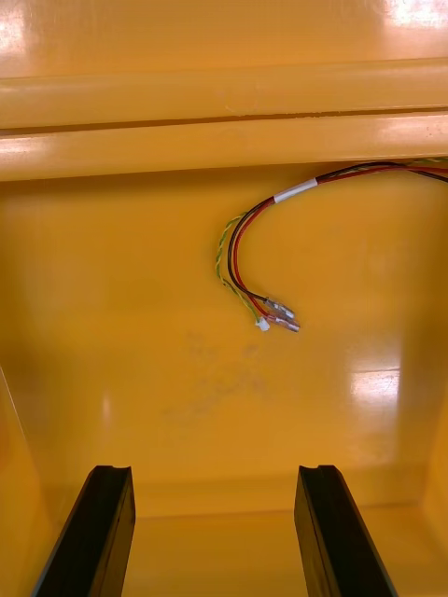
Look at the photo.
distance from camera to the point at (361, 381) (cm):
25.1
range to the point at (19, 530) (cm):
25.6
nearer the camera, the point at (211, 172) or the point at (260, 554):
point at (211, 172)
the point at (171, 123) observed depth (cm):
13.6
